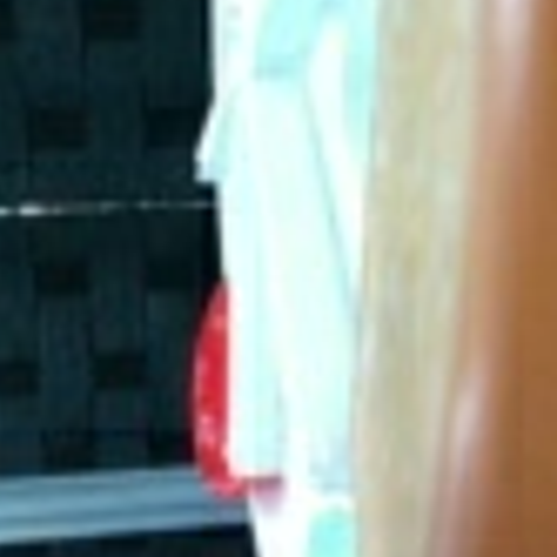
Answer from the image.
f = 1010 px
Q1. Camera distance of the spot at pixel (150, 271) (centimetres)? Roughly is fine. Don't use digits.
A1. Seventy-one centimetres

Q2. Find which of the spot at pixel (144, 83) and the spot at pixel (412, 238) lies farther from the camera.
A2. The spot at pixel (144, 83)

Q3. For the spot at pixel (211, 318) and the spot at pixel (83, 251), which is farther from the camera?
A3. The spot at pixel (83, 251)

Q4. Tell me the distance from the viewpoint to the spot at pixel (150, 231). Give it in centimetres. Roughly is fine. Don't use digits.
A4. Seventy centimetres

Q5. Judge whether the spot at pixel (298, 164) lies more than 38 centimetres away from the camera. Answer yes or no.
A5. No

